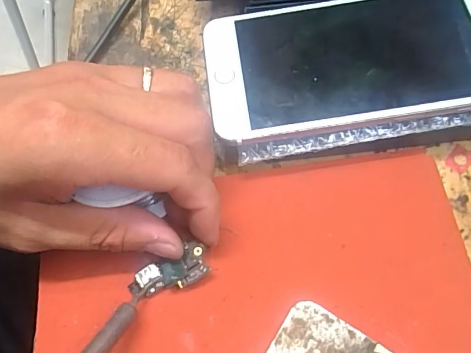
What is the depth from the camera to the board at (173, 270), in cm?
19.0
